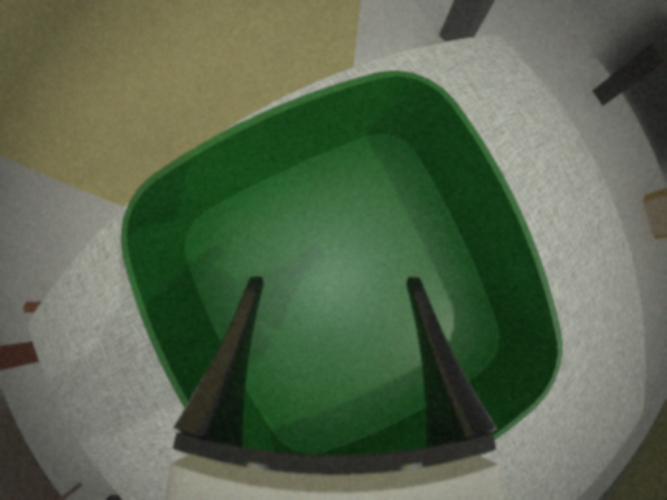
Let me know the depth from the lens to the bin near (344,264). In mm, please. 180 mm
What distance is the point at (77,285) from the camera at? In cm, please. 17.7 cm
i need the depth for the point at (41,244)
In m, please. 1.077 m
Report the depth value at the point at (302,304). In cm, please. 17.7 cm
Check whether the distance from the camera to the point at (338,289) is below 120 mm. no
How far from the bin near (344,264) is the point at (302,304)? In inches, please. 1.6 in
